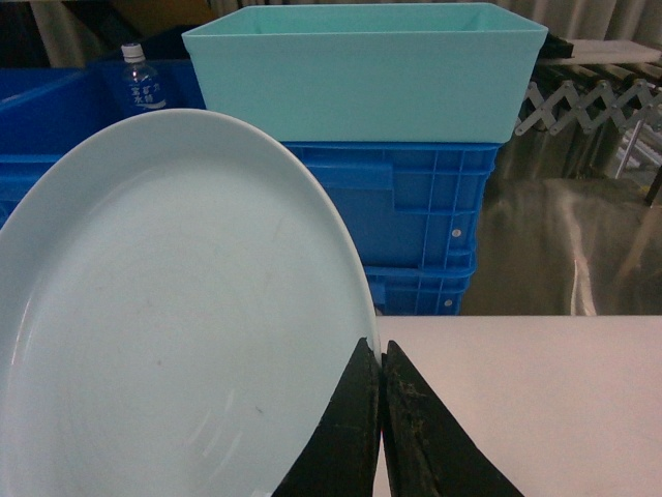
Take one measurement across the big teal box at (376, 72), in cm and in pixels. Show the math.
Real span ≈ 30.3 cm
Edge pixels: (195, 71), (530, 73)
Span in pixels = √((530 - 195)² + (73 - 71)²) = 335 px
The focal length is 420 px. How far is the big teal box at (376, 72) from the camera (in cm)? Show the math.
Depth = focal length × real span / span in pixels = 420 × 30.3 / 335 = 38.0 cm
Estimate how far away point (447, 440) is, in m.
0.068
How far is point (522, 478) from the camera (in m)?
0.354
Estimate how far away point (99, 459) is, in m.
0.138
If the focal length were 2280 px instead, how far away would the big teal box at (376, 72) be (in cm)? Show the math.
Depth = focal length × real span / span in pixels = 2280 × 30.3 / 335 = 206.2 cm
